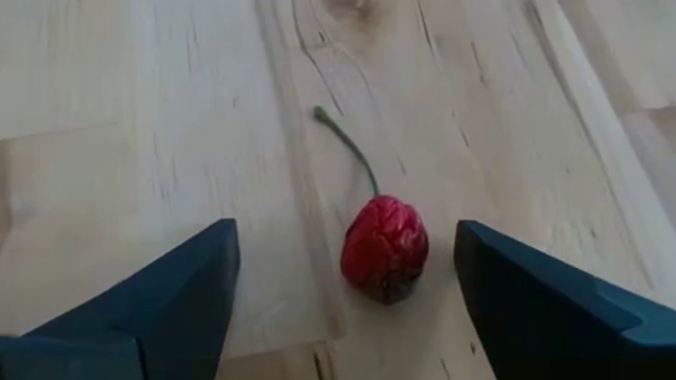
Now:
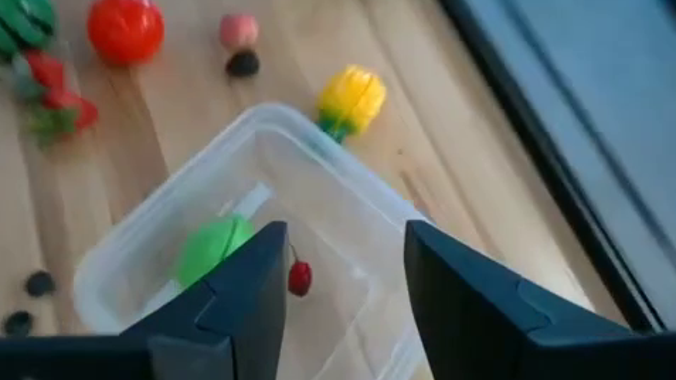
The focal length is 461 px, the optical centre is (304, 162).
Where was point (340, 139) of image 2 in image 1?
out of view
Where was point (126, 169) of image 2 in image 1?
out of view
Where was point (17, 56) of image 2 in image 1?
out of view
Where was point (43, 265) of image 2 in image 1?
out of view
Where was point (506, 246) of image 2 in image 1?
out of view
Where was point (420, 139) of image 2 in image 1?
out of view
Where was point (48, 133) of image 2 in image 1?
out of view
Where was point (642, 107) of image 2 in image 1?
out of view
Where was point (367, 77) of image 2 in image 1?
out of view
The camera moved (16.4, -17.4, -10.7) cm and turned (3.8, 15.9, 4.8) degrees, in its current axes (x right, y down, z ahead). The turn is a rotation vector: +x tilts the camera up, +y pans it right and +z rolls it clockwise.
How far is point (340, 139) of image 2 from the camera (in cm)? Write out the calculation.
In image 1: out of view, so can't triangulate
Estimated depth ≈ 38.1 cm
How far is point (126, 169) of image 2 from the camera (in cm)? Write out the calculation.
In image 1: out of view, so can't triangulate
Estimated depth ≈ 32.4 cm
